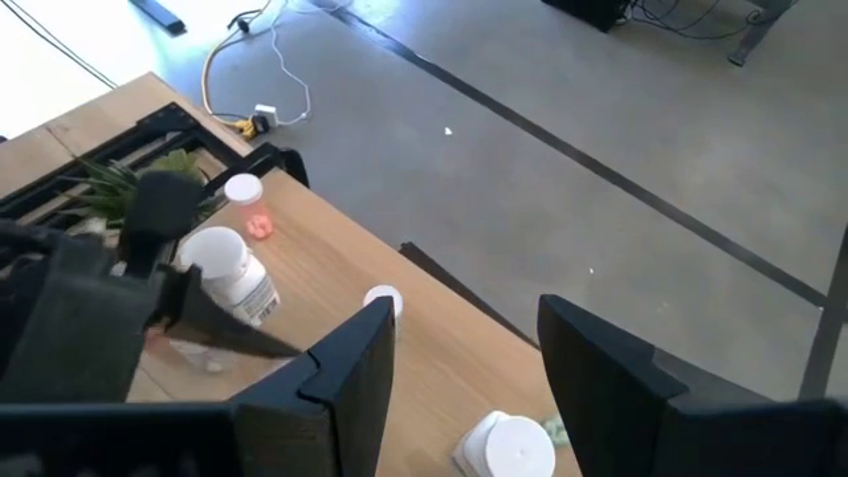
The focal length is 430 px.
[INFO] the pink vial lateral offset from jaws: 15.5 centimetres to the left.
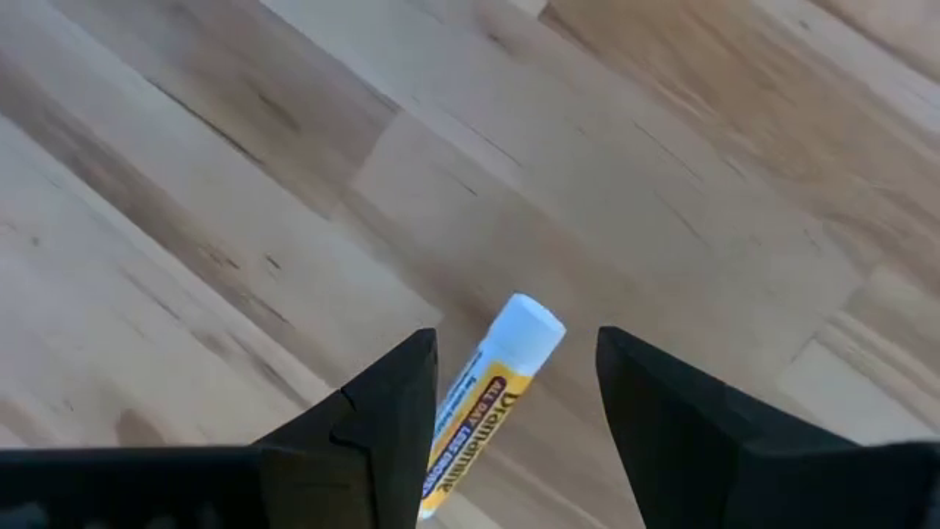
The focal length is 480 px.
[INFO] the white cap lateral offset from jaws: 0.3 centimetres to the right.
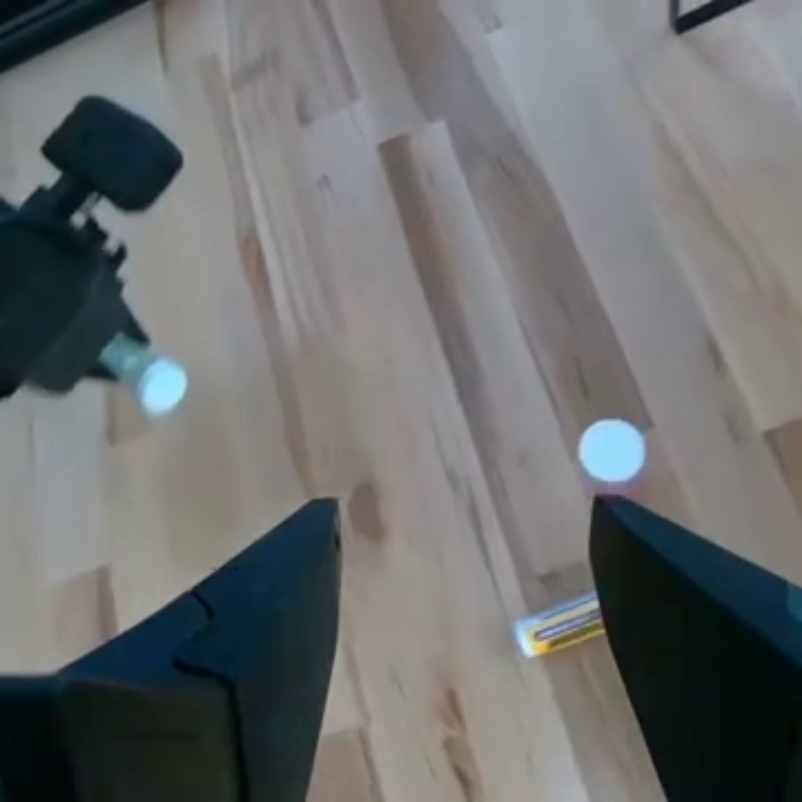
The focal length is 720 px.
[INFO] the white cap @ column 163, row 377 lateral offset from jaws: 14.0 centimetres to the left.
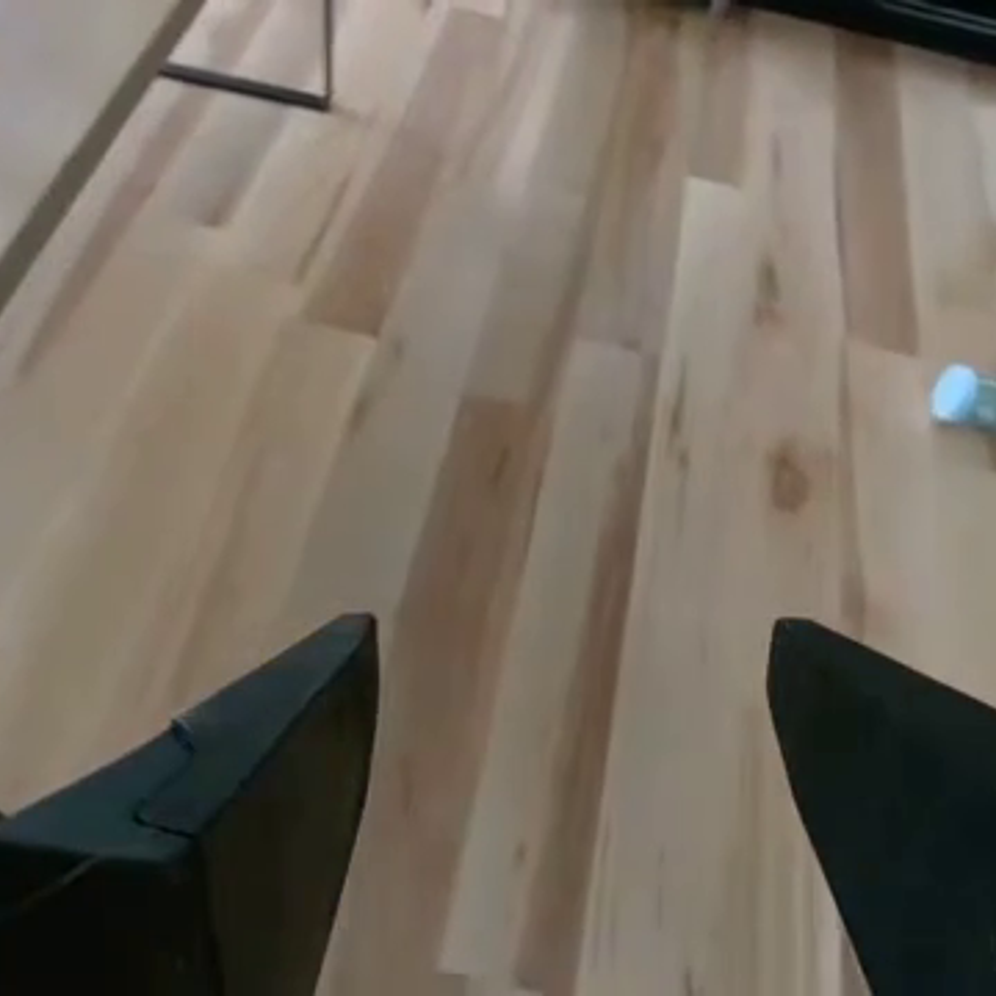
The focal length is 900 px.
[INFO] the green-filled vial lateral offset from jaws: 21.6 centimetres to the right.
